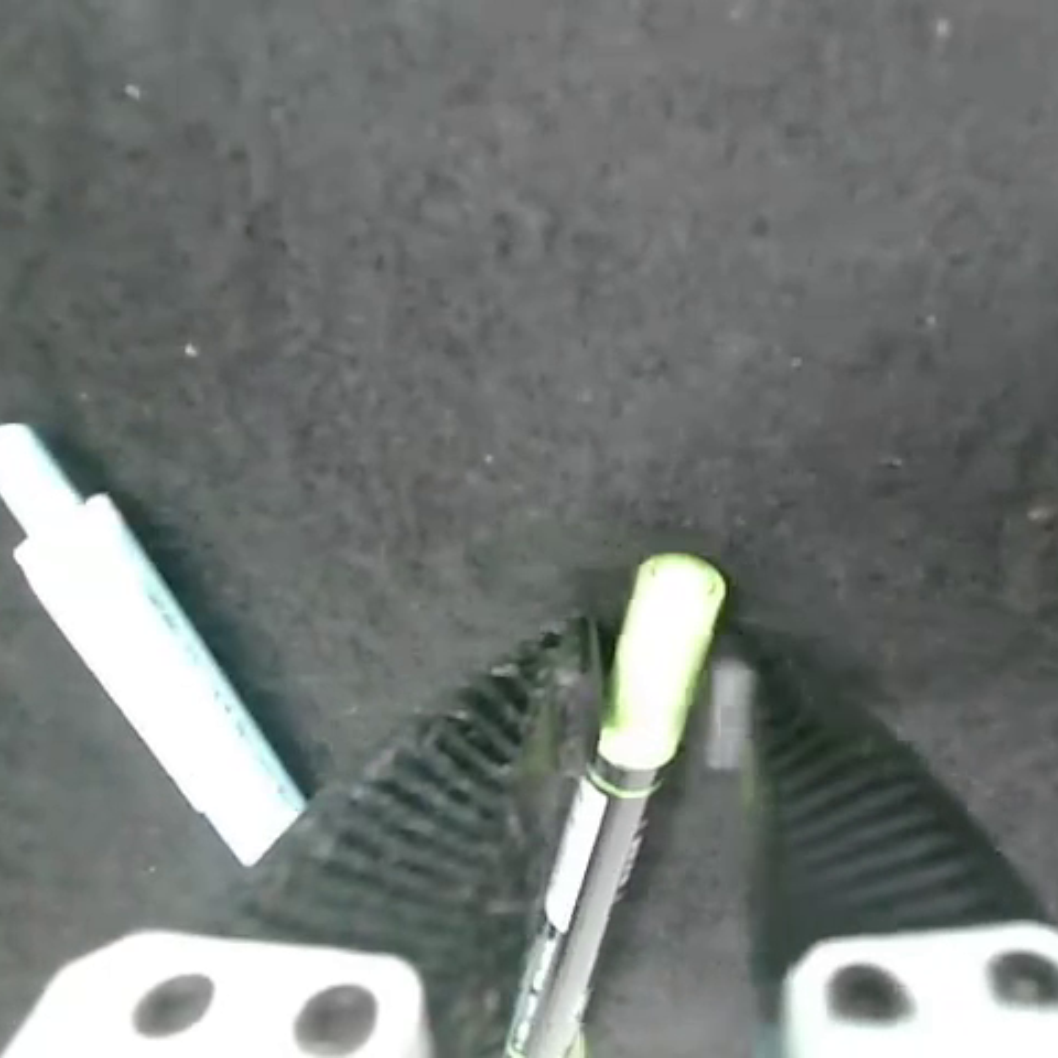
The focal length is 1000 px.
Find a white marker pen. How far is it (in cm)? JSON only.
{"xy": [95, 583], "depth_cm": 12.4}
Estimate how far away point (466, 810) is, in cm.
9.7
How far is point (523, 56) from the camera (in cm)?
8.9
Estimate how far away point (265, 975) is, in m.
0.07
